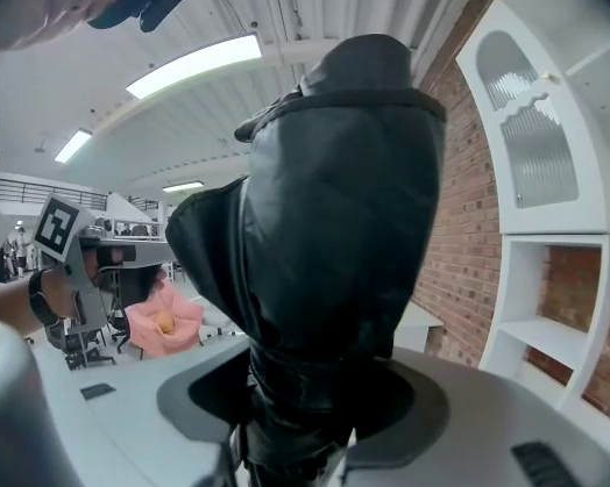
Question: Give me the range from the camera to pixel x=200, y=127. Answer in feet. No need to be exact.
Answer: Maybe 7 feet.

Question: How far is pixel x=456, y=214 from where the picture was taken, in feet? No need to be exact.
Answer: About 3 feet.

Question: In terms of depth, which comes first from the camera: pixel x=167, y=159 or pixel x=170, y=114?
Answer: Should be pixel x=170, y=114.

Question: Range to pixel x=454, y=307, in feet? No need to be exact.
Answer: 3 feet.

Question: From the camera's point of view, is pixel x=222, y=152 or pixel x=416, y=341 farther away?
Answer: Pixel x=222, y=152 sits farther back.

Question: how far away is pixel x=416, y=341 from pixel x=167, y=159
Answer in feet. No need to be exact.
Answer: Roughly 15 feet.

